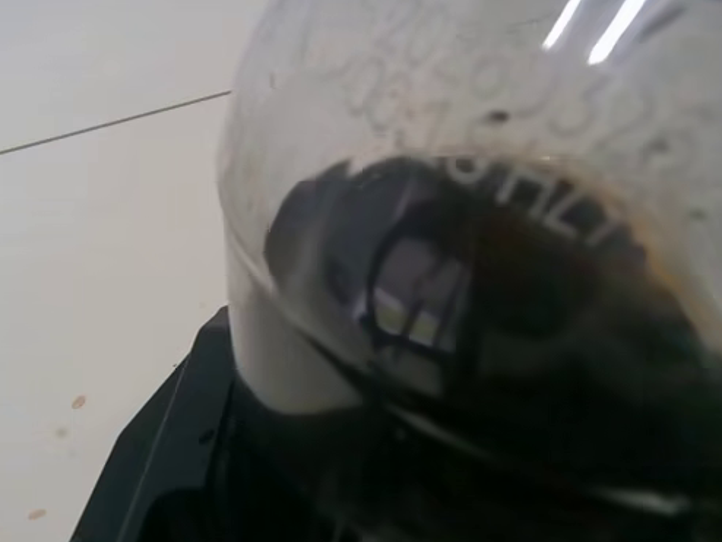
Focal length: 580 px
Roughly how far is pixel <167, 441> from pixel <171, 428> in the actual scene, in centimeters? 0.2 centimeters
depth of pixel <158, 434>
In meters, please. 0.068 meters
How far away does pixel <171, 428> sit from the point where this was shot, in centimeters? 6.8 centimeters
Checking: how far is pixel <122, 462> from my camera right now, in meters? 0.066 meters
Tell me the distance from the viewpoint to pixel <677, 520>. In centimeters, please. 7.2 centimeters
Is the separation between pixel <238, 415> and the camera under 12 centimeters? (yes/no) yes
